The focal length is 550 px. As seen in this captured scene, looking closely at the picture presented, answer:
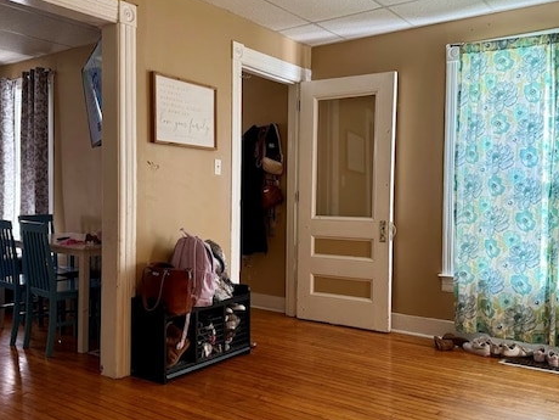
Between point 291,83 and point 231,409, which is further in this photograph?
point 291,83

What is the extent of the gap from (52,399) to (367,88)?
127 inches

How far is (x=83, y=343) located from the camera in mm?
3866

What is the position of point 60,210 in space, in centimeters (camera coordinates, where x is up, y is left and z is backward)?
(0, 214, -534)

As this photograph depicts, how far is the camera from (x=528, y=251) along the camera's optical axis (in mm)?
3853

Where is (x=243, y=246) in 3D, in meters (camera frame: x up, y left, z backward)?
(-0.36, 0.35, -5.41)

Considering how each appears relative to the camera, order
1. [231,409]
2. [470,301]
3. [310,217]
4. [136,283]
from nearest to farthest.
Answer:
1. [231,409]
2. [136,283]
3. [470,301]
4. [310,217]

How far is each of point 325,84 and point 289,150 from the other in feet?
2.28

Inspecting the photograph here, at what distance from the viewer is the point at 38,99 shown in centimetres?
532

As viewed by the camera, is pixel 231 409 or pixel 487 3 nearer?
pixel 231 409

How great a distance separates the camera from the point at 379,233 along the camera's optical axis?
447cm

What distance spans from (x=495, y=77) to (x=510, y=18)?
0.43 meters

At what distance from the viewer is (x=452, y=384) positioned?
3306mm

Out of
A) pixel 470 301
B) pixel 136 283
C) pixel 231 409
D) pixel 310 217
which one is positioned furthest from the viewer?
pixel 310 217

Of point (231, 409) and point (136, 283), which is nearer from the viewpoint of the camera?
point (231, 409)

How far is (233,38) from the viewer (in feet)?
13.5

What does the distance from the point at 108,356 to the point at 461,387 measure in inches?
83.7

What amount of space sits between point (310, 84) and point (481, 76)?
4.70ft

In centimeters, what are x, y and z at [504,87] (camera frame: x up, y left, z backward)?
(87, -160, -396)

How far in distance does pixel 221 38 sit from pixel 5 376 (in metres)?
2.68

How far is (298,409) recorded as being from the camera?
286cm

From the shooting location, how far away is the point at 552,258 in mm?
3750

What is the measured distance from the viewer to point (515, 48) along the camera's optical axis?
12.9ft
